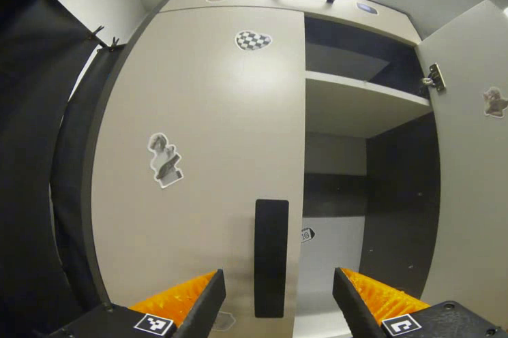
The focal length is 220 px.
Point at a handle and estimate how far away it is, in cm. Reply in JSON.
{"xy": [270, 257], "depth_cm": 18.2}
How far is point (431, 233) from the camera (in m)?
0.310
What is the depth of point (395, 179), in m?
0.441
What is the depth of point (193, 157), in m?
0.206
